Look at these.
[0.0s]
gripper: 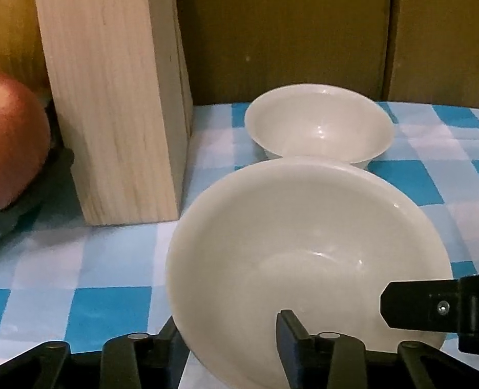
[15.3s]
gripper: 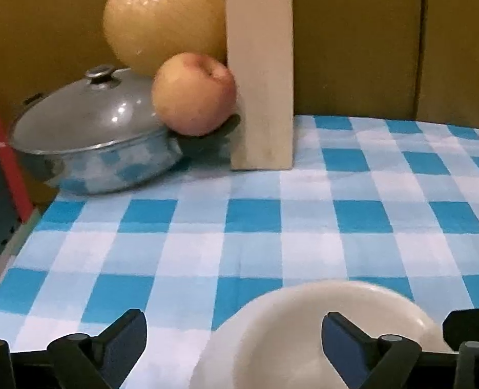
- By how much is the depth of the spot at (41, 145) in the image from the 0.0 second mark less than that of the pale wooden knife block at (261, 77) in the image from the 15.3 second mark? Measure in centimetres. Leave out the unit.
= 21.8
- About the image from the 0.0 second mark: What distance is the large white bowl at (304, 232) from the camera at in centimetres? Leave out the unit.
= 17.9
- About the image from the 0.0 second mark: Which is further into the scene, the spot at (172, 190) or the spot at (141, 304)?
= spot at (172, 190)
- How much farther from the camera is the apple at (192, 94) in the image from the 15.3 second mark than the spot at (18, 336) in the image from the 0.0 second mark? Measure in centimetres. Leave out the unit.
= 12.4
